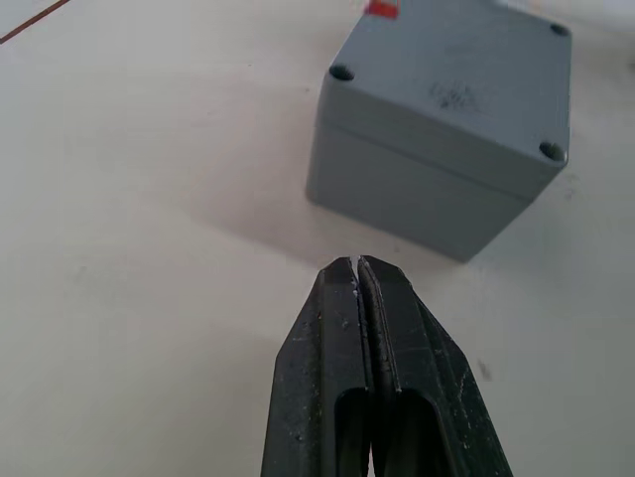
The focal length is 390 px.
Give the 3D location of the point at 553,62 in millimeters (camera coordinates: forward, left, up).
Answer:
(129, -79, 59)

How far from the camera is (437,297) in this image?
0.459 ft

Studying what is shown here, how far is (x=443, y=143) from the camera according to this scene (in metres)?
0.11

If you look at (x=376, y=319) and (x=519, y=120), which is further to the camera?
(x=519, y=120)

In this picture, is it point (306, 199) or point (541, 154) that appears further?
point (306, 199)

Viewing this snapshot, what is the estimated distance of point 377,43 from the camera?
119 millimetres

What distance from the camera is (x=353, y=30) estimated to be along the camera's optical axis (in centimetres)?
12.1

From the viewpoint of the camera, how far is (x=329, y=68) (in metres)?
0.11

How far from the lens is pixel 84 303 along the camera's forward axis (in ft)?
0.39

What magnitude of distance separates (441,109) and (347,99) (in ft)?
0.09

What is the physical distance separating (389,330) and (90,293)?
0.10 m

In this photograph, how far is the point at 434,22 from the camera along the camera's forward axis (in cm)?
13.0

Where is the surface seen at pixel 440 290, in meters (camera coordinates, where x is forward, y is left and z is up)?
(0.142, -0.045, -0.019)

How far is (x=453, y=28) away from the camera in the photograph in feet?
0.43

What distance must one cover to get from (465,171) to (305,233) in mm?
59

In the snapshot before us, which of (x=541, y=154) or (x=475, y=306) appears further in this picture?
(x=475, y=306)

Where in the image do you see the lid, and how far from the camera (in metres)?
(456,75), 0.117 metres

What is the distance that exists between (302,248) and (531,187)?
0.250ft
